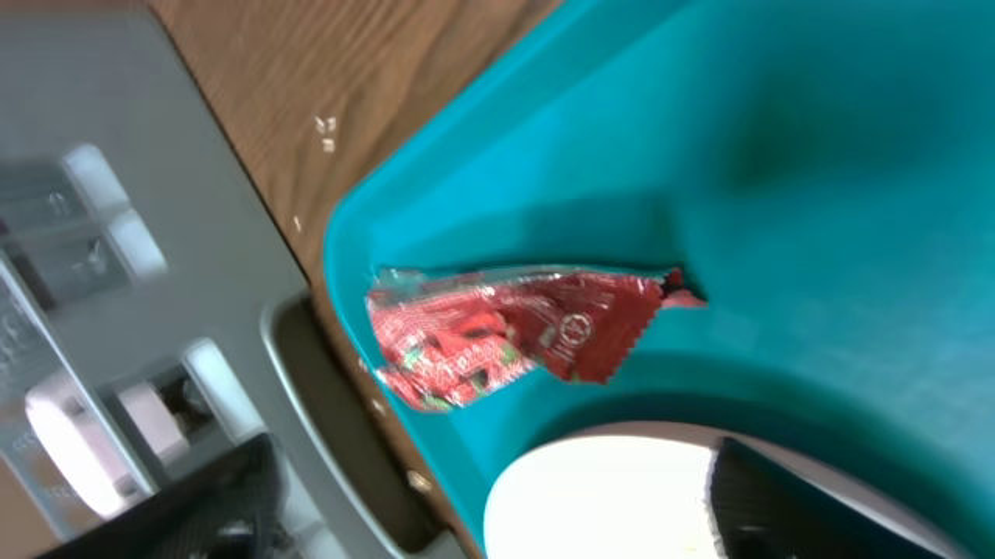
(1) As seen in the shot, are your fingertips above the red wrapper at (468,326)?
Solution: No.
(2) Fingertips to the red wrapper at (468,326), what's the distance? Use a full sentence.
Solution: The red wrapper at (468,326) lies roughly 72 mm from the fingertips.
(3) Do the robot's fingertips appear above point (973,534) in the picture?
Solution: Yes.
